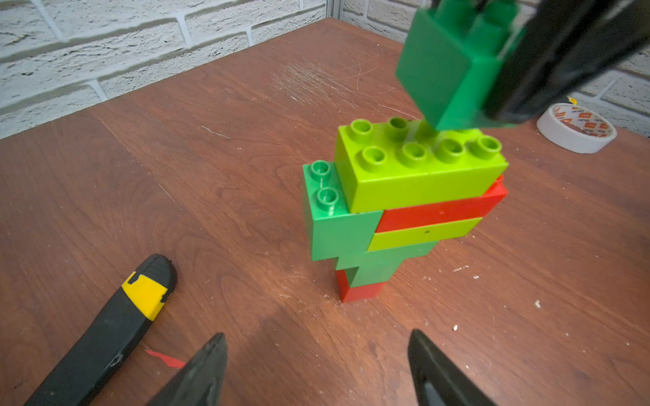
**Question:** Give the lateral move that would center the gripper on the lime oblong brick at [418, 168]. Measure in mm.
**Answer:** Right by 34 mm

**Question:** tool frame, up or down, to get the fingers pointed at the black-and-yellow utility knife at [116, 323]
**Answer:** Down

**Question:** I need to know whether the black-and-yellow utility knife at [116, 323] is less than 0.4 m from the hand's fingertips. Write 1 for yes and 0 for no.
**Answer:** 1

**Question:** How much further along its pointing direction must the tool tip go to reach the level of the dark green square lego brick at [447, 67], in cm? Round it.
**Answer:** About 1 cm

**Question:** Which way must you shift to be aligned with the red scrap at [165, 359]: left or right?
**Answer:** Left

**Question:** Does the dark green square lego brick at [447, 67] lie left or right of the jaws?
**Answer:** Right

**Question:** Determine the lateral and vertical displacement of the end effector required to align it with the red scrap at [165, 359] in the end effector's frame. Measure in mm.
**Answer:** Left by 121 mm, down by 89 mm

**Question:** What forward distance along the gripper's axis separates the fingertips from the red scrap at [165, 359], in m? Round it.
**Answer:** About 0.05 m

